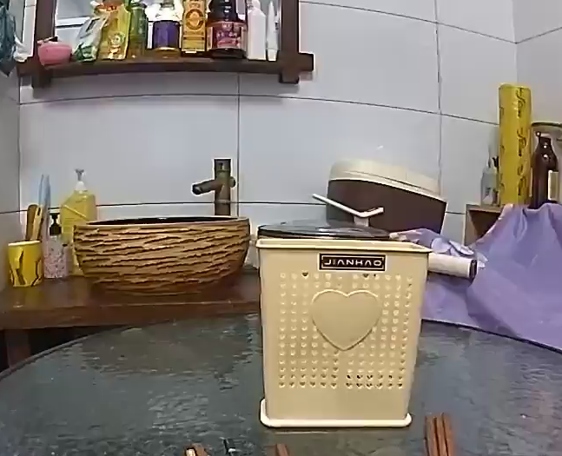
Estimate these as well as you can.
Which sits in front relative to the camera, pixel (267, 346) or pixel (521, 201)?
pixel (267, 346)
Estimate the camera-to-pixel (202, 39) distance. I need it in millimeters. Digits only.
1323
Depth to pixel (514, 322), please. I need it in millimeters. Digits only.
916
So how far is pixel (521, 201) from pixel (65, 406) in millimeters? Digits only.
1313
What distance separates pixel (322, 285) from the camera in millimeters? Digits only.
424
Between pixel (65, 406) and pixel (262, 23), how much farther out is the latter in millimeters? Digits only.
894
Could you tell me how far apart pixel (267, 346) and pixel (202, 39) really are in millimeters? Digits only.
1088
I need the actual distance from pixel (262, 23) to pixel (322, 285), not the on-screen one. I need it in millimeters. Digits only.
1116
